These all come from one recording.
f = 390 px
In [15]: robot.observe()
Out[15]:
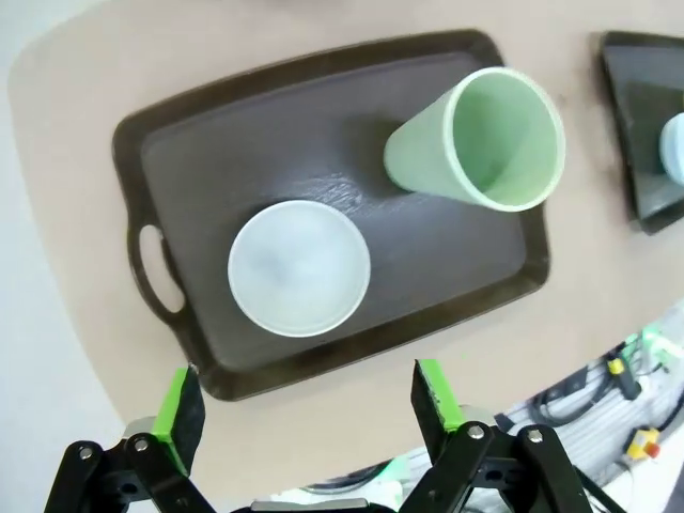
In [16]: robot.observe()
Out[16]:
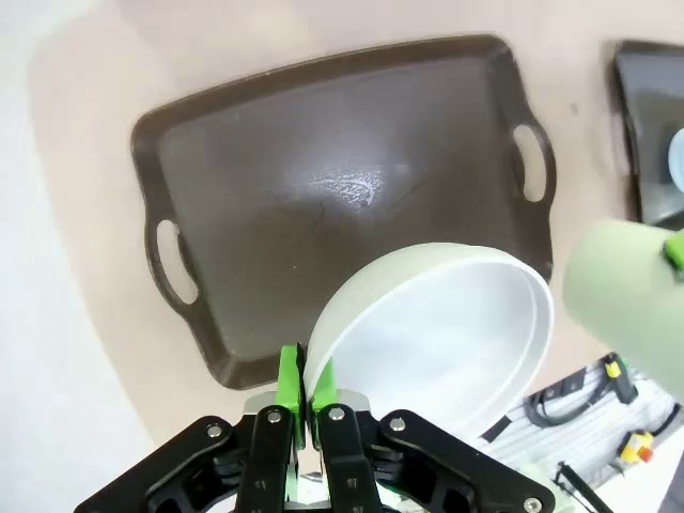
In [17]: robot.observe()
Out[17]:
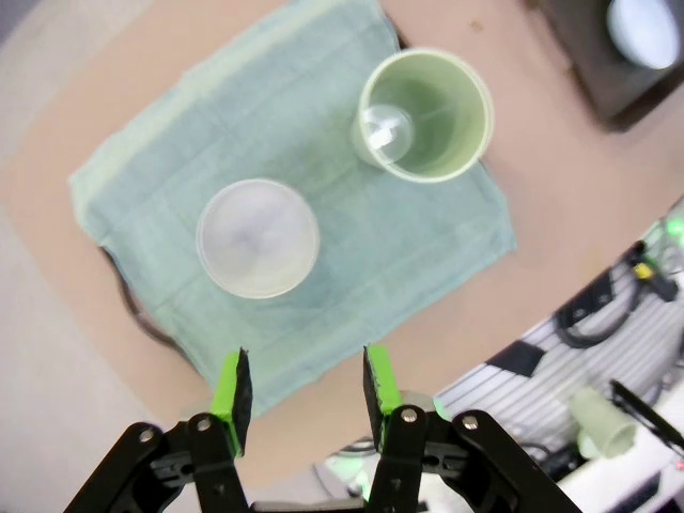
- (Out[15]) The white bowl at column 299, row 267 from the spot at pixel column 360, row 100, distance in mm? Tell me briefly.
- Straight line: 169mm.
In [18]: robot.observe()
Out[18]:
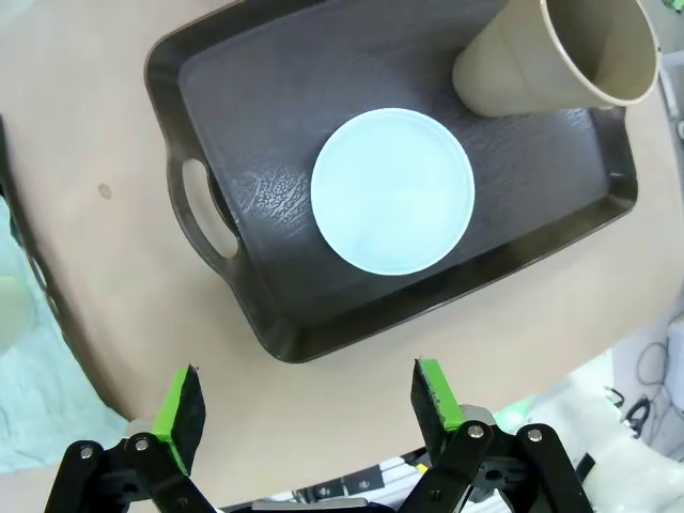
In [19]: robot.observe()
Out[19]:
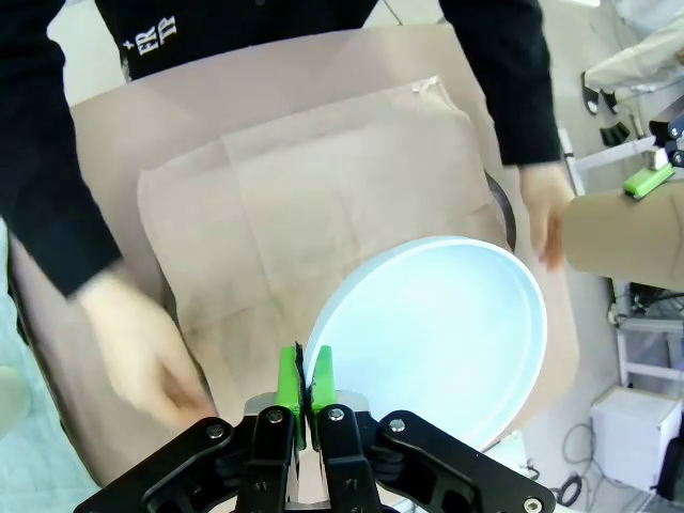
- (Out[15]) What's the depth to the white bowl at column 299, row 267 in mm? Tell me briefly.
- About 360mm.
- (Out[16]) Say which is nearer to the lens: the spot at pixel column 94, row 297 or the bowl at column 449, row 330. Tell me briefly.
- The bowl at column 449, row 330 is nearer the lens.
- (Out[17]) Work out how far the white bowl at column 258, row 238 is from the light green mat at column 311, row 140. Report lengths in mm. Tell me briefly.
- Best guess: 117mm.
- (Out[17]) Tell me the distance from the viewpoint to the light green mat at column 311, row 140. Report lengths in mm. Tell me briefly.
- Roughly 384mm.
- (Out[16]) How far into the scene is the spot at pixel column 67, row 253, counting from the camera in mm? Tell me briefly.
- The camera is 353mm from the spot at pixel column 67, row 253.
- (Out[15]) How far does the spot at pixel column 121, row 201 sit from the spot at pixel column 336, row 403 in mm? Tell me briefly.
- It comes to 306mm.
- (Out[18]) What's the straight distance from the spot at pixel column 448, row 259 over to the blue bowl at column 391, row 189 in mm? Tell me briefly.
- About 100mm, straight-line.
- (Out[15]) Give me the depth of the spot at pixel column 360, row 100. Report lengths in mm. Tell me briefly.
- It's roughly 347mm from the lens.
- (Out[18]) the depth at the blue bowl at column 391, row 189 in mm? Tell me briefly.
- Roughly 257mm.
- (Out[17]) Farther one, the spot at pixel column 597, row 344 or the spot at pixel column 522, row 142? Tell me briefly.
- It would be the spot at pixel column 597, row 344.
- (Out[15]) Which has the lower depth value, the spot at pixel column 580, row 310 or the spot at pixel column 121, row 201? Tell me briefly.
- The spot at pixel column 121, row 201 sits closer.
